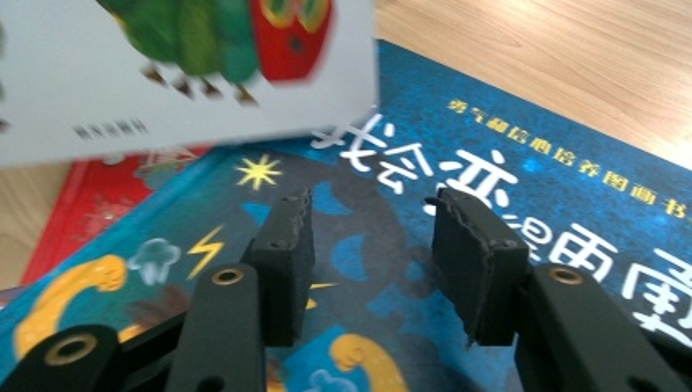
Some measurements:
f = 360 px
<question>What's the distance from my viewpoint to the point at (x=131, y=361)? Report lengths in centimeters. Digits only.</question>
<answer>6.0</answer>
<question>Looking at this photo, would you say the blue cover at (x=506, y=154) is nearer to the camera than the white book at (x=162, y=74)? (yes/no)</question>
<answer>No.</answer>
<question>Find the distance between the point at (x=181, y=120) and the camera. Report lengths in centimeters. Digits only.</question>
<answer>12.2</answer>
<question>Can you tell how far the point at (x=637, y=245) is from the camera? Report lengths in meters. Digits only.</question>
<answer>0.115</answer>
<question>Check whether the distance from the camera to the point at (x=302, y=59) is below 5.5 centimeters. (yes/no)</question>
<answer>No.</answer>
